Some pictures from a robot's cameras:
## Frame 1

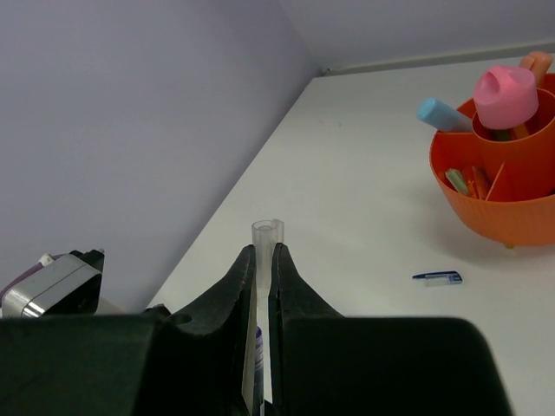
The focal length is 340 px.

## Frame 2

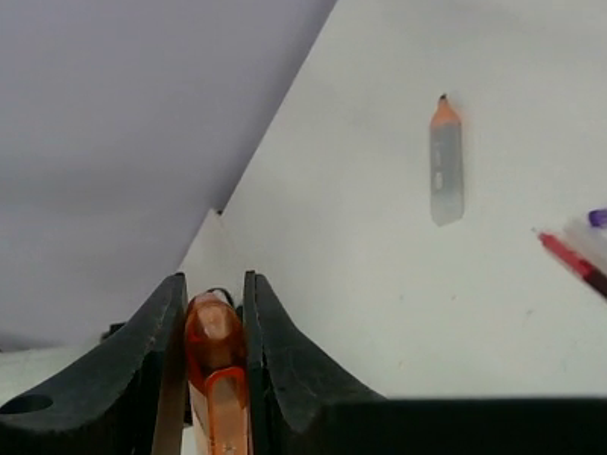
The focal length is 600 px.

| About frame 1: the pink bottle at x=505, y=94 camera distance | 26.1 centimetres |
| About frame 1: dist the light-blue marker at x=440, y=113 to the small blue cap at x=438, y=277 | 17.0 centimetres |
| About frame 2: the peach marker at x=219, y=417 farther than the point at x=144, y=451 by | 6.8 centimetres |
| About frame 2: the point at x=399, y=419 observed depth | 3.4 centimetres |
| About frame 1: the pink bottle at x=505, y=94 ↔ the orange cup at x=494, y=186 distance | 7.5 centimetres |
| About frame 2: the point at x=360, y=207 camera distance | 52.0 centimetres |
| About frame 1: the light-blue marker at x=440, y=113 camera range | 32.9 centimetres |
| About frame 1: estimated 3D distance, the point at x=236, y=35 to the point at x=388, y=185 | 44.9 centimetres |
